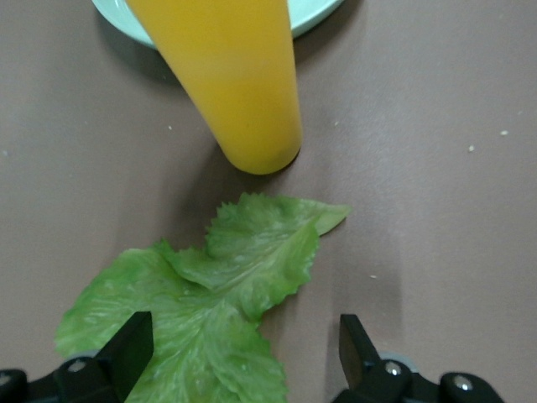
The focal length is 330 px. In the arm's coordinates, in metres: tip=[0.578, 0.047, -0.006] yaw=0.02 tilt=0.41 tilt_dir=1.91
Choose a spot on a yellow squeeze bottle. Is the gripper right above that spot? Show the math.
Yellow squeeze bottle: at (226, 48)
Spot straight below the gripper: (249, 321)
Error right in the picture ≈ 0.013 m (measured in the arm's xy plane; from this camera angle, the point appears left of the landing spot)
Error up in the picture ≈ 0.081 m
Picture right, in the arm's axes = (cos(yaw), sin(yaw)) = (cos(0.02), sin(0.02)) = (1.000, 0.020)
Picture up, in the arm's axes = (-sin(yaw), cos(yaw)) = (-0.020, 1.000)
Move = error right × picture right + error up × picture up = 0.013 × (1.000, 0.020) + 0.081 × (-0.020, 1.000) = (0.011, 0.081) m
New position = tip + move = (0.578, 0.047) + (0.011, 0.081) = (0.589, 0.128) m
Distance to move = √(0.011² + 0.081²) = 0.082 m
Lined up (within 0.02 m)? 0.082 ≥ 0.02, so no
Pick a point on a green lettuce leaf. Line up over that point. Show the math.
Green lettuce leaf: at (207, 295)
Spot straight below the gripper: (249, 321)
Error right in the picture ≈ -0.020 m
Error up in the picture ≈ 0.013 m
Picture right, in the arm's axes = (cos(yaw), sin(yaw)) = (cos(0.02), sin(0.02)) = (1.000, 0.020)
Picture up, in the arm's axes = (-sin(yaw), cos(yaw)) = (-0.020, 1.000)
Move = error right × picture right + error up × picture up = -0.020 × (1.000, 0.020) + 0.013 × (-0.020, 1.000) = (-0.020, 0.013) m
New position = tip + move = (0.578, 0.047) + (-0.020, 0.013) = (0.558, 0.060) m
Distance to move = √((-0.020)² + 0.013²) = 0.024 m
Lined up before moving (within 0.02 m)? 0.024 ≥ 0.02, so no
